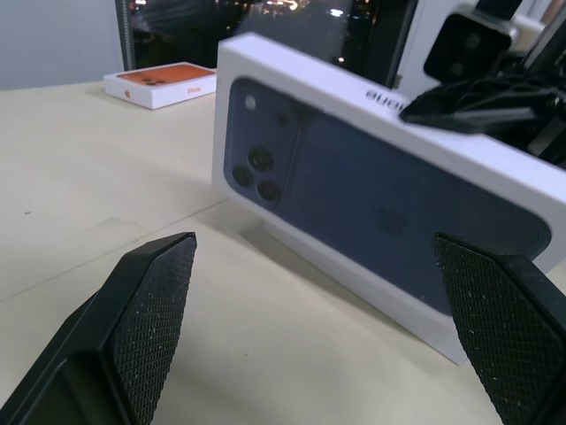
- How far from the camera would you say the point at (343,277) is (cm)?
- approximately 25.2 cm
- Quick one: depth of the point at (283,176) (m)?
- approximately 0.208 m
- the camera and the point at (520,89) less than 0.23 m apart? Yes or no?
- yes
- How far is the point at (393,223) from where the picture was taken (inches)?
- approximately 7.1 in
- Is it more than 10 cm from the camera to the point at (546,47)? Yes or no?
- yes
